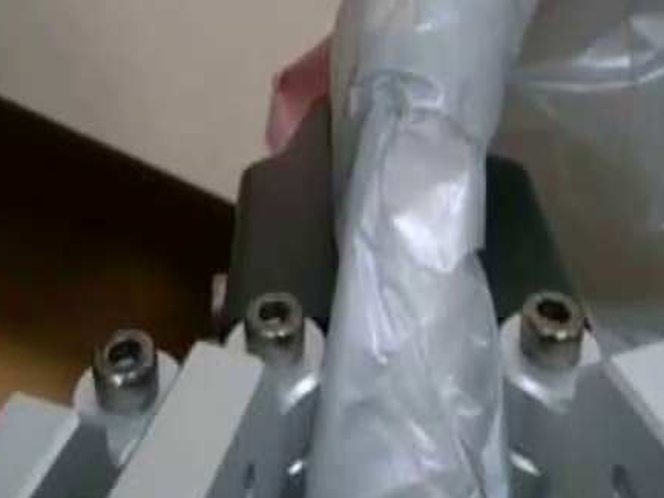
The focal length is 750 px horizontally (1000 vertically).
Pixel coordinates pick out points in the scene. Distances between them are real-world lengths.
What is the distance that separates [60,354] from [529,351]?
471 millimetres

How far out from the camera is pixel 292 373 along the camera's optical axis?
9.5cm

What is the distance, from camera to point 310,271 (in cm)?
10.7

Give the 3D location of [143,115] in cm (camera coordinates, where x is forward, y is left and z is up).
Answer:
(30.2, 7.7, 4.1)

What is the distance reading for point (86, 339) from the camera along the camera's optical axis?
53.4cm

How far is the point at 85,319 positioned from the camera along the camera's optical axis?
21.30 inches

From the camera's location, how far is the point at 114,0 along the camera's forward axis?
276mm

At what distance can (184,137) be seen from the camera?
308 millimetres

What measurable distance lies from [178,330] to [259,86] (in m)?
0.31

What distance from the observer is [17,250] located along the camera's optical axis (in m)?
0.55

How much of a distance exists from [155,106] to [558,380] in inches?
9.24

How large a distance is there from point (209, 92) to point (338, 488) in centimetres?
22.6

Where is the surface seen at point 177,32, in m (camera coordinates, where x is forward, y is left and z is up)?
(0.285, 0.061, 0.063)

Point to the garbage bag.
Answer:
[425,195]

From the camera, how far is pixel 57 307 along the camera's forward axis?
0.54m
